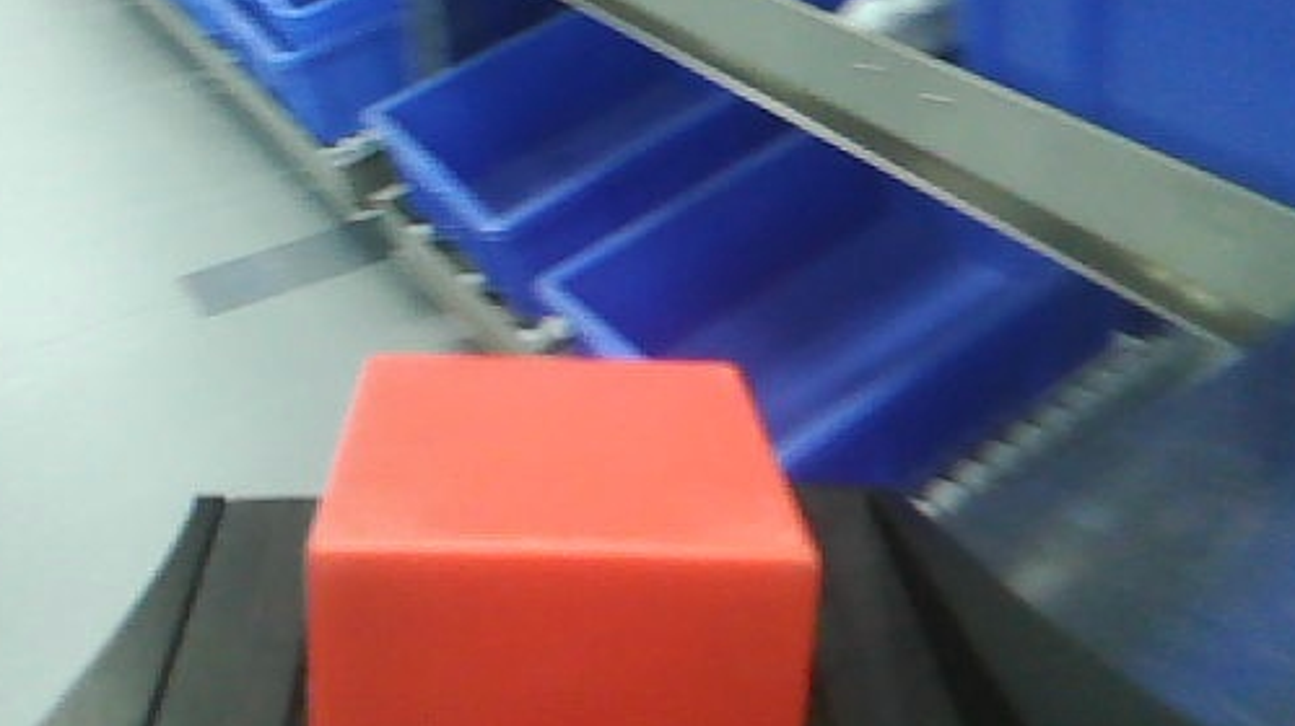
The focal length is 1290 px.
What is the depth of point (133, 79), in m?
2.729
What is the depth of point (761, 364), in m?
1.311
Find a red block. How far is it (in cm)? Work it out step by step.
Location: (561, 561)
Opposite edges: (310, 627), (813, 627)
Size in the image = 813 - 310 = 503 px
Physical size ≈ 3.2 cm
Depth = focal length * physical size / size in the image = 1290 * 3.2 / 503 = 8.2 cm
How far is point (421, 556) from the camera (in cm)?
7.9
